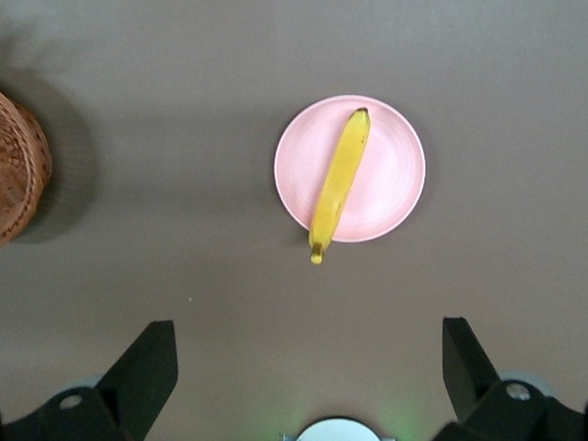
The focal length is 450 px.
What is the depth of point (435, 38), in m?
0.57
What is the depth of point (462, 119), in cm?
59.8
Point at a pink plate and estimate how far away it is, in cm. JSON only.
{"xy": [387, 188], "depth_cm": 61.4}
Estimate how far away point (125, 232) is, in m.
0.64
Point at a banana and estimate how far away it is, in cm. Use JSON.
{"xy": [351, 147], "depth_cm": 57.9}
